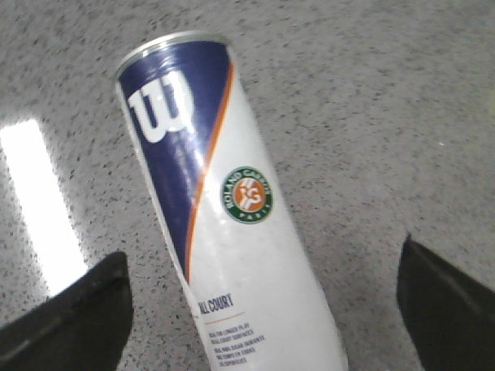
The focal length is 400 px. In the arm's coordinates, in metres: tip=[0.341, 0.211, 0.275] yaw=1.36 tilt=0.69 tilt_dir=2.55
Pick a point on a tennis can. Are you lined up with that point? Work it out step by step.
Tennis can: pixel (255, 295)
Going straight down, the gripper lands at: (218, 278)
Gap right in the image ≈ 0.018 m
Gap up in the image ≈ -0.008 m
Image right, in the arm's axes = (cos(yaw), sin(yaw)) = (cos(1.36), sin(1.36)) = (0.209, 0.978)
Image up, in the arm's axes = (-sin(yaw), cos(yaw)) = (-0.978, 0.209)
Move = gap right × image right + gap up × image up = 0.018 × (0.209, 0.978) + (-0.008) × (-0.978, 0.209) = (0.012, 0.016) m
Target = tip + move = (0.341, 0.211) + (0.012, 0.016) = (0.353, 0.227) m
Distance to move = √(0.012² + 0.016²) = 0.02000 m
Lined up (within 0.02 m)? 0.02000 ≥ 0.02, so no
